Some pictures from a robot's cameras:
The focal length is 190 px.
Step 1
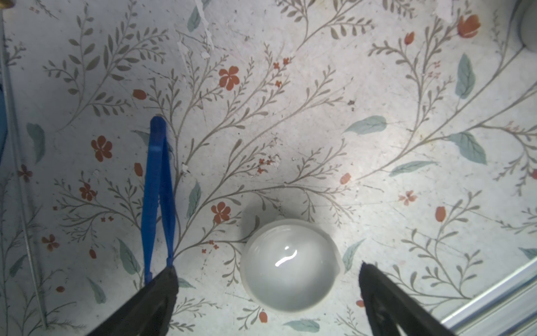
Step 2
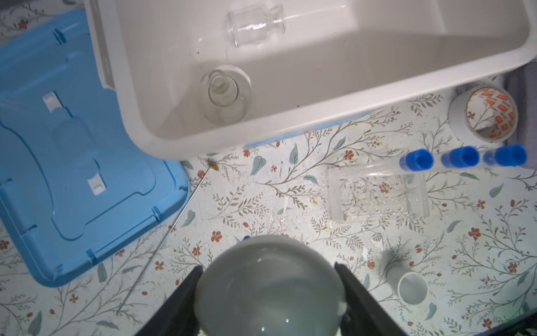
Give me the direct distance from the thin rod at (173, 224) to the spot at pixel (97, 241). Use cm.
11 cm.
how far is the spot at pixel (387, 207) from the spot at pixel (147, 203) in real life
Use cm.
38 cm.
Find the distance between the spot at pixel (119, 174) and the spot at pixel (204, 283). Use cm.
29 cm.
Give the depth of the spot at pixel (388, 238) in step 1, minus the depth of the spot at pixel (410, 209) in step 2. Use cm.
-17 cm.
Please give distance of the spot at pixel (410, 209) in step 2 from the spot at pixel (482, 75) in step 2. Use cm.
22 cm.
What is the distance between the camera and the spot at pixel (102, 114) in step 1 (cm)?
13 cm.
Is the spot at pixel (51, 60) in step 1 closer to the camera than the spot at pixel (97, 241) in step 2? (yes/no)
Yes.
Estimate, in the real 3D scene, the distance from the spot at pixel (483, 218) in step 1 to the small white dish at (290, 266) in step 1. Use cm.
14 cm.
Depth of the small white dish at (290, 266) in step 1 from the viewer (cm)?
14 cm.
